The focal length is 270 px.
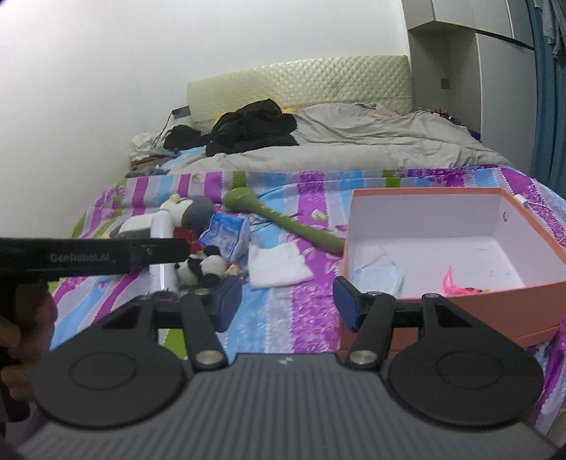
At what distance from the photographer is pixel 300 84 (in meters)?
1.862

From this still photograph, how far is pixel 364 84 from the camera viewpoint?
5.871 ft

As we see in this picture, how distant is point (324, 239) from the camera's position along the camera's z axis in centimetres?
54.2

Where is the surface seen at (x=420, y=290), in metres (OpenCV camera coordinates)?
(0.223, 0.117, 0.388)

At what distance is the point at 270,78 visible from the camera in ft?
6.091

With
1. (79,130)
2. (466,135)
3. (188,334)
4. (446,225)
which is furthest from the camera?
(79,130)

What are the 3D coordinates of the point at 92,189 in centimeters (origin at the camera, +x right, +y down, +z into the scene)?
(-127.9, -20.7, 138.5)

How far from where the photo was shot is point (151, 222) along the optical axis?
22.62 inches

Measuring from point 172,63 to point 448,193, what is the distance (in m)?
2.345

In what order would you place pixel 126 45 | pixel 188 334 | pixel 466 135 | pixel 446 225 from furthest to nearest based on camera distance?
pixel 126 45
pixel 466 135
pixel 446 225
pixel 188 334

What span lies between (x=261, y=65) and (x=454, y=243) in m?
1.991

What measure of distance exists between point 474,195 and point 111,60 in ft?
7.665

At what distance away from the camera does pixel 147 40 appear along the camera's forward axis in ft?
5.674

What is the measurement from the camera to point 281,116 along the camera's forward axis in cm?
121.8

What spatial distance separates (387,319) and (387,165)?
2.556ft

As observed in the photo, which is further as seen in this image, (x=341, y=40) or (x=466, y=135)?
(x=341, y=40)

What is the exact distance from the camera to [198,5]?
5.257 feet

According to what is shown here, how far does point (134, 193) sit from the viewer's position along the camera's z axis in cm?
90.5

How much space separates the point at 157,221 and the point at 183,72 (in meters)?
1.968

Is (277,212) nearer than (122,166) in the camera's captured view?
Yes

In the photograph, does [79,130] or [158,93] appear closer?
[79,130]

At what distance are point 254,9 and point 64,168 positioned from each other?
1.842 meters

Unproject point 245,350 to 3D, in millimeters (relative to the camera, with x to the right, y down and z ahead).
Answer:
(-59, 186, 340)
